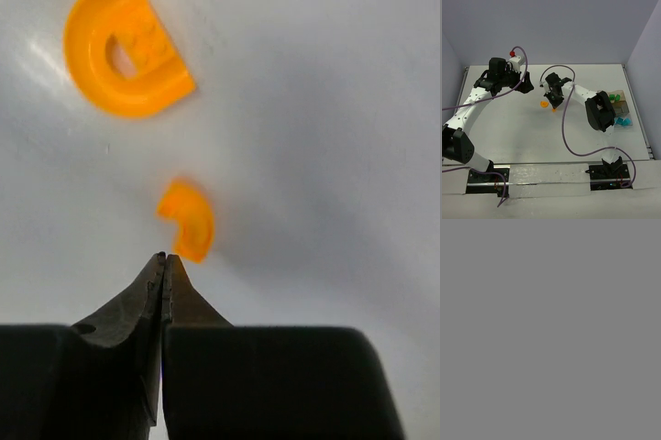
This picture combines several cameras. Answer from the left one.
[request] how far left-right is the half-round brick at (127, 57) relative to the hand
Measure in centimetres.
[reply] 1.5 left
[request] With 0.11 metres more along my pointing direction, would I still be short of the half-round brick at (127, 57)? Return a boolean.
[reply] false
